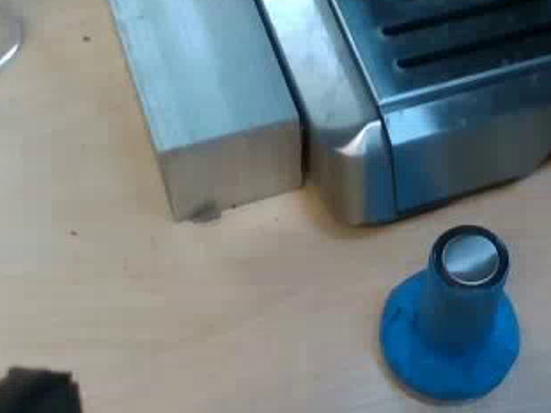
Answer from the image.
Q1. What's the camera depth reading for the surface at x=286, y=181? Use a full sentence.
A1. The z-distance from the camera to the surface at x=286, y=181 is 0.416 m.

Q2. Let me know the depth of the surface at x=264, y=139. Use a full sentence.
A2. The distance between the lens and the surface at x=264, y=139 is 0.386 m.

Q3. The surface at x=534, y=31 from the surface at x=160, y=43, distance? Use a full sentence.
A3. A straight line from the surface at x=534, y=31 to the surface at x=160, y=43 would be 0.137 m long.

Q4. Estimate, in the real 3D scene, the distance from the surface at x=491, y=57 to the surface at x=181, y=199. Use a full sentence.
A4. Taking depth into account, the surface at x=491, y=57 and the surface at x=181, y=199 are 0.126 m apart.

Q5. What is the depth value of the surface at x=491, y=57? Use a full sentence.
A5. The camera is separated from the surface at x=491, y=57 by 0.383 m.

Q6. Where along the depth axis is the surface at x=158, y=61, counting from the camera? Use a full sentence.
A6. The surface at x=158, y=61 has a depth from the camera of 0.394 m.

